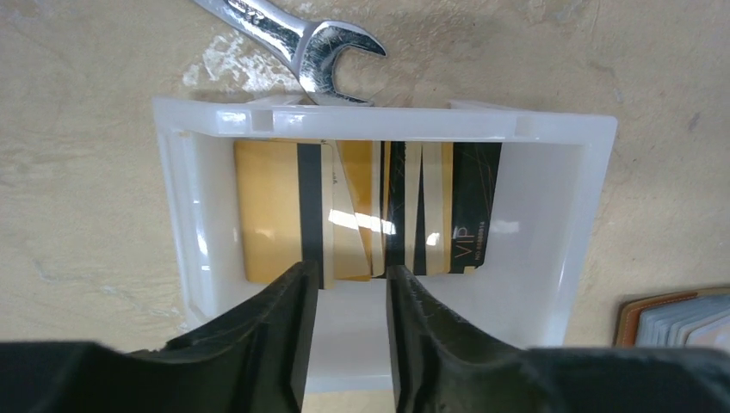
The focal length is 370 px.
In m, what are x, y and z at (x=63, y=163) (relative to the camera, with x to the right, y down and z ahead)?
(-0.164, -0.024, 0.195)

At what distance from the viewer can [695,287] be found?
0.837 ft

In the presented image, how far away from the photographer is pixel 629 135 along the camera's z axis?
0.705 feet

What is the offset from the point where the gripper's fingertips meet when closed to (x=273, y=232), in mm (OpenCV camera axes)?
(-47, -11, 59)

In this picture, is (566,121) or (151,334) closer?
(566,121)

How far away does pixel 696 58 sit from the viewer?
204 millimetres

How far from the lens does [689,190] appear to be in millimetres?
230

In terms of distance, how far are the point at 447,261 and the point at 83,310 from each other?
22.4 centimetres

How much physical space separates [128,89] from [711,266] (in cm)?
37.5

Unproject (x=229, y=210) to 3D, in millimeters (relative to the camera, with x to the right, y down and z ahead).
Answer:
(-73, 0, 189)

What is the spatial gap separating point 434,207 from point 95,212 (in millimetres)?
189

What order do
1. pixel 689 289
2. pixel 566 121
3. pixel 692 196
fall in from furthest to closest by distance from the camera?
pixel 689 289 > pixel 692 196 > pixel 566 121

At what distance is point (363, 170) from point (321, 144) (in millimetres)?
25

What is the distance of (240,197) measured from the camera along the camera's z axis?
0.664 feet

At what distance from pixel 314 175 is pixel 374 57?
6.9cm

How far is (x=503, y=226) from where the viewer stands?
203 mm

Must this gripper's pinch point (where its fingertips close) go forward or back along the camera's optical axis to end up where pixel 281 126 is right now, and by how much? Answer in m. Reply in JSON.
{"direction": "back", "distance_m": 0.028}

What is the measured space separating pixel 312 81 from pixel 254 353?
5.92 inches

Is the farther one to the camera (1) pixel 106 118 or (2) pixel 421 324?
(1) pixel 106 118

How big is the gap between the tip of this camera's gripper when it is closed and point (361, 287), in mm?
71

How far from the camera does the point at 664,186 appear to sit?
8.96 inches

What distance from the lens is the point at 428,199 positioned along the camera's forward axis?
0.665 feet

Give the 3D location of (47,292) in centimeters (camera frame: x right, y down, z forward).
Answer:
(-19.3, 5.0, 21.9)

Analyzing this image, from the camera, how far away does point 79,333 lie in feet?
0.752

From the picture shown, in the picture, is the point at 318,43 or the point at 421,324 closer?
the point at 421,324

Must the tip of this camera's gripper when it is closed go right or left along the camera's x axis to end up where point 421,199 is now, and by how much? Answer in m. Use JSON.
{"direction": "right", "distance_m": 0.036}

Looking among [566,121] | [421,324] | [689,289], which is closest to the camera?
[421,324]
